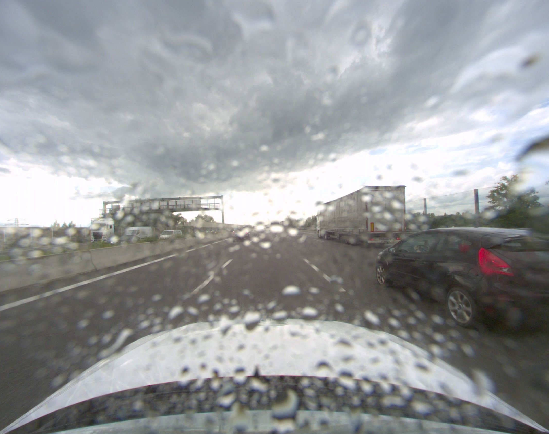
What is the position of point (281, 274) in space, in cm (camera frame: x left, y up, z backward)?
(-22, -181, -786)

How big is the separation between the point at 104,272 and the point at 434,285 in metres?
10.1

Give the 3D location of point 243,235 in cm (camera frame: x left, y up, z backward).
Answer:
(317, -190, -2496)

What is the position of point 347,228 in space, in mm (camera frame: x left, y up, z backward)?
(-5801, -909, -19976)

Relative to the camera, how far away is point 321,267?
362 inches

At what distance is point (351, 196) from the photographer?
19.3 metres

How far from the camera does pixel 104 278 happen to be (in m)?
7.54

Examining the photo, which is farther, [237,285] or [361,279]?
[361,279]

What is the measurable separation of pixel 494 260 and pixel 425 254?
3.37 ft

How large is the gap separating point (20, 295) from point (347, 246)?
674 inches

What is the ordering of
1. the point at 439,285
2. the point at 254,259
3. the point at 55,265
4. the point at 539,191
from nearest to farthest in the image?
the point at 439,285
the point at 55,265
the point at 254,259
the point at 539,191

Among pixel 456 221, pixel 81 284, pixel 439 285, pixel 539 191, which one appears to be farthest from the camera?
pixel 539 191

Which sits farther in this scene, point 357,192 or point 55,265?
point 357,192

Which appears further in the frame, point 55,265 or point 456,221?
point 456,221

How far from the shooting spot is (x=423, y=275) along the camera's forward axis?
15.2ft

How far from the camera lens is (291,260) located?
36.6ft

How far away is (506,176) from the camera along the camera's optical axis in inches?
1290

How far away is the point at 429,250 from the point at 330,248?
12.1m

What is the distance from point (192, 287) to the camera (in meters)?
6.23

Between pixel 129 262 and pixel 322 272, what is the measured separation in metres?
8.89

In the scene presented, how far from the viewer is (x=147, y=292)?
5.81 metres

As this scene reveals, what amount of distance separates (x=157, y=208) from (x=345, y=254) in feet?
155

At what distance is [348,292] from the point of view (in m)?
5.66
